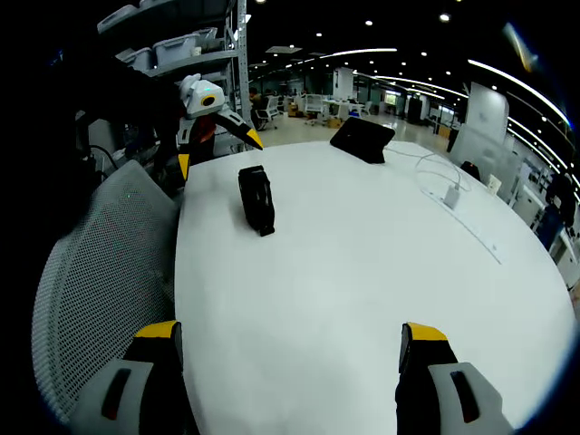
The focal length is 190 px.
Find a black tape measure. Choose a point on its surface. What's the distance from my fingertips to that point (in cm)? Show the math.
Where the fingertips would meet: pixel (297, 317), depth ≈ 12.5 cm
Black tape measure: pixel (252, 178), depth ≈ 28.8 cm
Forward = object depth − fingertip depth = 28.8 − 12.5 = 16.3 cm
Right of the fingertips ≈ -6.6 cm
Down from the fingertips ≈ -14.1 cm
Distance = √(forward² + right² + down²) = √(16.3² + (-6.6)² + (-14.1)²) = 22.5 cm
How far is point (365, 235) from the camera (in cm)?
28.8
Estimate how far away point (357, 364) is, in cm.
15.0
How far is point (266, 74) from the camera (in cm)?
451.0
